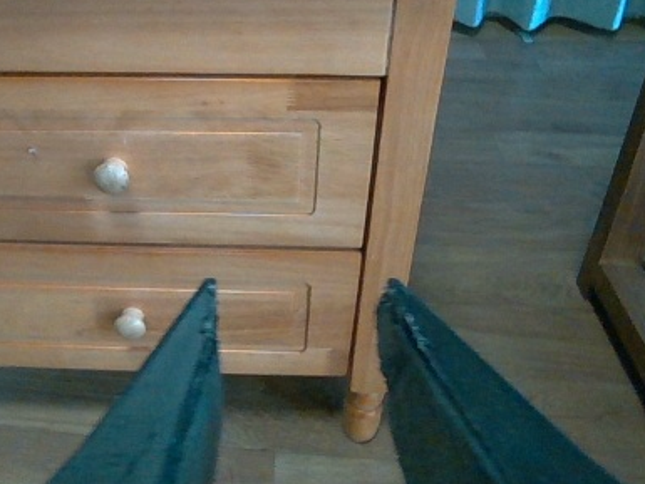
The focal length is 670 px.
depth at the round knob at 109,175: 46.8cm
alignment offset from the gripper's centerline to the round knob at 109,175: 9.6cm left; 18.3cm down
